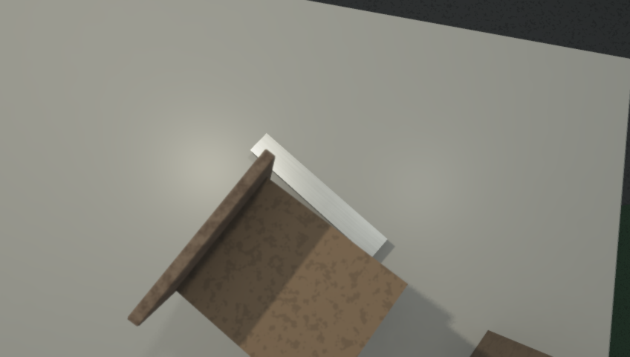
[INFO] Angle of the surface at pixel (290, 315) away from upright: 90°
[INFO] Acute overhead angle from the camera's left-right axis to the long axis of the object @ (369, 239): 42°
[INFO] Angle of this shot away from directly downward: 14°
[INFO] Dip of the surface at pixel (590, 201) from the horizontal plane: 0°
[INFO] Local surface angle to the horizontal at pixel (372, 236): 0°
